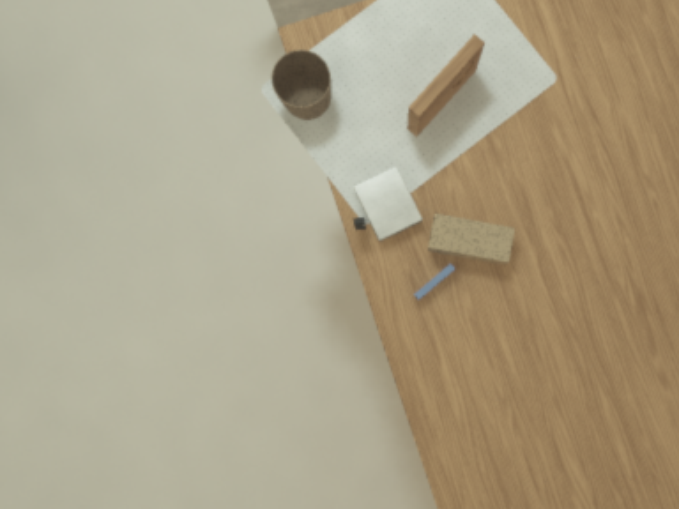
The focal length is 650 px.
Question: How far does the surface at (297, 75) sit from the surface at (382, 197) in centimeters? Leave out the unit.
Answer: 23.8

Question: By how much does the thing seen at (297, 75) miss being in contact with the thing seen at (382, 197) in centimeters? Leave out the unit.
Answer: 12.4

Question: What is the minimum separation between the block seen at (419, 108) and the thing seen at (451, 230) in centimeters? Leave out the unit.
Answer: 12.9

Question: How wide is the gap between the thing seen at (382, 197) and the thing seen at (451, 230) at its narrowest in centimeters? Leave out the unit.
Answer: 1.6

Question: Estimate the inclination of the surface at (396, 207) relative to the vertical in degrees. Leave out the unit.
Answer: 90

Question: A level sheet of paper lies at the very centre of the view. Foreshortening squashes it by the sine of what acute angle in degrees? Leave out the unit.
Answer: 81

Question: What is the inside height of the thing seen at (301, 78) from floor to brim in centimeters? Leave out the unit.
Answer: 7.0

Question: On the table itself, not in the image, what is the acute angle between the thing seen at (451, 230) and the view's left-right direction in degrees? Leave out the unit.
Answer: 11

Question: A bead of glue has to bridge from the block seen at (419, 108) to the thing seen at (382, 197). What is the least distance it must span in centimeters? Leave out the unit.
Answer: 6.0

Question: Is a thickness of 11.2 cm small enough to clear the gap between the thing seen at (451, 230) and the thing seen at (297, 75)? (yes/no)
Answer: yes

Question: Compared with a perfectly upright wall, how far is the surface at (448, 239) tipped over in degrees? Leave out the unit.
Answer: 89

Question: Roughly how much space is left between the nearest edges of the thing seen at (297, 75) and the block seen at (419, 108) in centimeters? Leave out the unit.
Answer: 12.1

